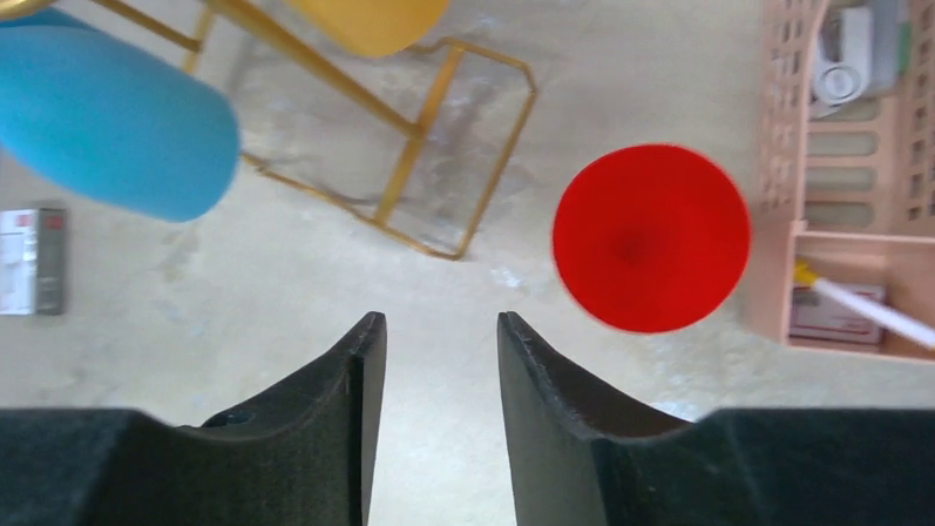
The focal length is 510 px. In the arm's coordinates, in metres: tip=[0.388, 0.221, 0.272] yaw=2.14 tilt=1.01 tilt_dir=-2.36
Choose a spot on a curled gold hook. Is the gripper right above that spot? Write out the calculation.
Curled gold hook: at (0, 11)
Going straight down, the gripper lands at: (552, 313)
Error right in the image ≈ -0.152 m
Error up in the image ≈ 0.107 m
Image right, in the arm's axes = (cos(yaw), sin(yaw)) = (cos(2.14), sin(2.14)) = (-0.539, 0.842)
Image up, in the arm's axes = (-sin(yaw), cos(yaw)) = (-0.842, -0.539)
Move = error right · image right + error up · image up = -0.152 · (-0.539, 0.842) + 0.107 · (-0.842, -0.539) = (-0.008, -0.186) m
Goal = tip + move = (0.388, 0.221) + (-0.008, -0.186) = (0.380, 0.035) m
Distance to move = √((-0.008)² + (-0.186)²) = 0.186 m
Lined up (within 0.02 m)? 0.186 ≥ 0.02, so no
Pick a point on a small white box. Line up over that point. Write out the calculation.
Small white box: at (822, 319)
Going straight down, the gripper lands at: (552, 313)
Error right in the image ≈ 0.176 m
Error up in the image ≈ -0.003 m
Image right, in the arm's axes = (cos(yaw), sin(yaw)) = (cos(2.14), sin(2.14)) = (-0.539, 0.842)
Image up, in the arm's axes = (-sin(yaw), cos(yaw)) = (-0.842, -0.539)
Move = error right · image right + error up · image up = 0.176 · (-0.539, 0.842) + (-0.003) · (-0.842, -0.539) = (-0.092, 0.150) m
Goal = tip + move = (0.388, 0.221) + (-0.092, 0.150) = (0.296, 0.371) m
Distance to move = √((-0.092)² + 0.150²) = 0.176 m
Lined up before moving (within 0.02 m)? 0.176 ≥ 0.02, so no
